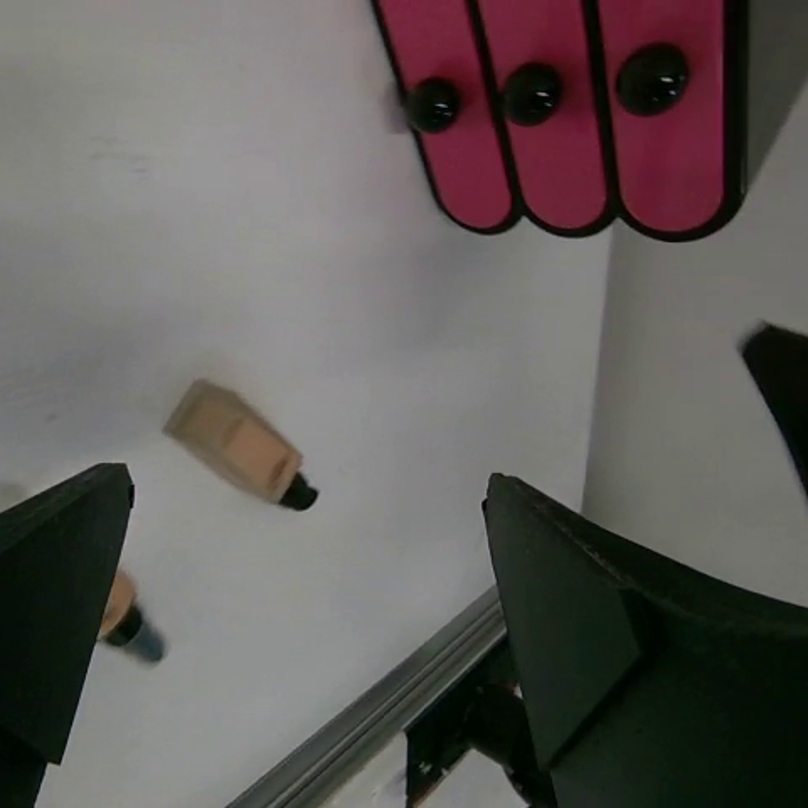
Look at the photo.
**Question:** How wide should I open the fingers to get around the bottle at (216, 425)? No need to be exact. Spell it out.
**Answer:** thirty-four millimetres

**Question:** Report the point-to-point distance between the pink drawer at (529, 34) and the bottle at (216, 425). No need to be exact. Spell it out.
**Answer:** two hundred forty-four millimetres

